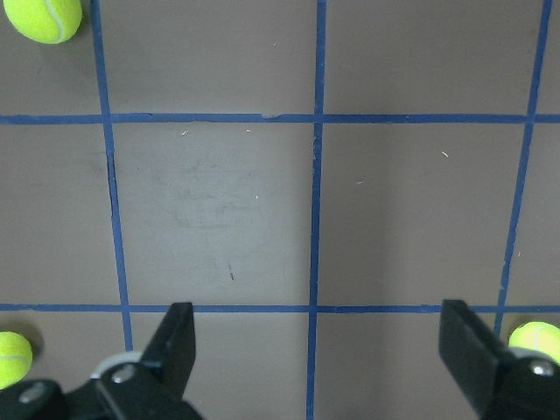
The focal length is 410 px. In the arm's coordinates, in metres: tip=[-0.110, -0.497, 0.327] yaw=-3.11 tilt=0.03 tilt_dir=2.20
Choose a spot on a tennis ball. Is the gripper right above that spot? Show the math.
Tennis ball: pixel (45, 21)
Where the gripper would land: (298, 176)
Error right in the image ≈ -0.239 m
Error up in the image ≈ 0.162 m
Image right, in the arm's axes = (cos(yaw), sin(yaw)) = (cos(-3.11), sin(-3.11)) = (-1.000, -0.032)
Image up, in the arm's axes = (-sin(yaw), cos(yaw)) = (0.032, -1.000)
Move = error right * image right + error up * image up = -0.239 * (-1.000, -0.032) + 0.162 * (0.032, -1.000) = (0.244, -0.154) m
Goal = tip + move = (-0.110, -0.497) + (0.244, -0.154) = (0.134, -0.651) m
Distance to move = sqrt(0.244^2 + (-0.154)^2) = 0.289 m
Lined up (within 0.02 m)? 0.289 >= 0.02, so no
